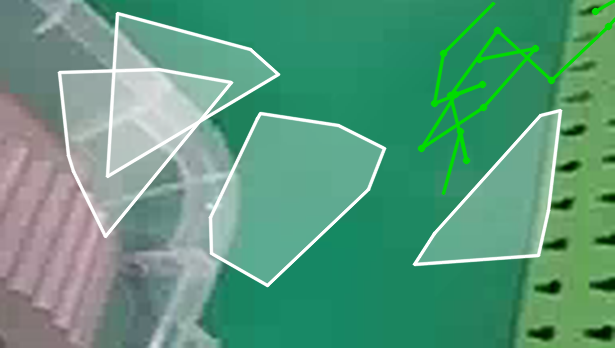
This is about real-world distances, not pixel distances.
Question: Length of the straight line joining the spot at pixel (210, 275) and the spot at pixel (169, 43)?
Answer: 241 mm

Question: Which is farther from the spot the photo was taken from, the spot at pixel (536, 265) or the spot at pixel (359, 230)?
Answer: the spot at pixel (536, 265)

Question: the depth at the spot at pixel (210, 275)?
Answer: 265 mm

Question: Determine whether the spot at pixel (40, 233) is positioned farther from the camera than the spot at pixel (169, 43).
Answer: no

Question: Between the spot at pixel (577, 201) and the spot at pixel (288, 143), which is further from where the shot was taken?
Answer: the spot at pixel (577, 201)

